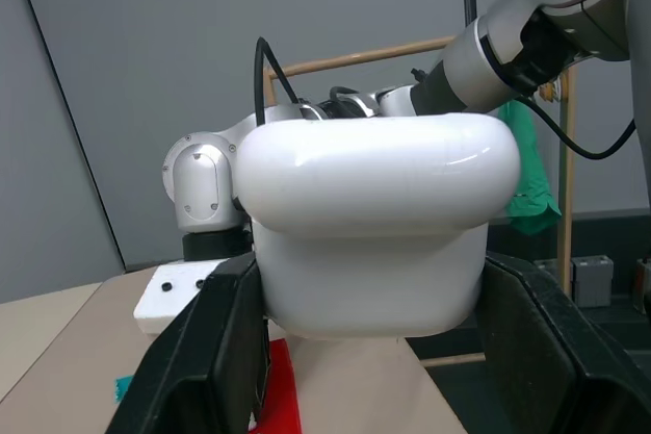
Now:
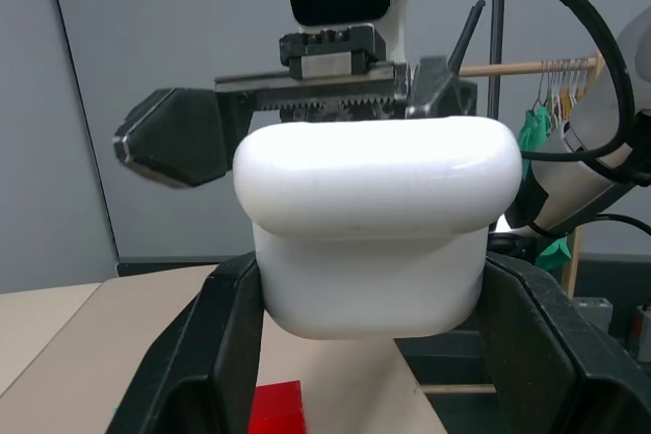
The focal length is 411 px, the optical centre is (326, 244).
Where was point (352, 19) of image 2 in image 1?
out of view
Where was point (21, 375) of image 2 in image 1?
[34, 366]
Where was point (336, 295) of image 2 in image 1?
moved
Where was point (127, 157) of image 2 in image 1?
moved
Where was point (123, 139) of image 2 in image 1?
moved
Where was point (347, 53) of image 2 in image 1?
out of view
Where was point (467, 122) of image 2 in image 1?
on the gripper
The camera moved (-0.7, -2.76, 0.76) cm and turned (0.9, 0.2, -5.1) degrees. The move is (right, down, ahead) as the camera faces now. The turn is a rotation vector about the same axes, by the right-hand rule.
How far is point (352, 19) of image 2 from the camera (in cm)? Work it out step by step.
Same point in image 1: out of view, so can't triangulate
Depth ~ 14.4 cm
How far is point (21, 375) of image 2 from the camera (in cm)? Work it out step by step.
Same point in image 1: (34, 366)
Lens distortion: small
With the camera's turn undone = (34, 366) rotated by (-0.9, -0.2, 5.1) degrees = (21, 347)
Shift in y = 347 - 375 = -28 px
Pixels from centre = 347 - 244 = 103 px
Depth = (focal length * move down - pixels from centre * move ahead) / shift = (411 * (-2.76) - 103 * 0.76) / (-28) = (-1134.36 - 78.28) / (-28) = -1212.64 / (-28) = 43.3 cm
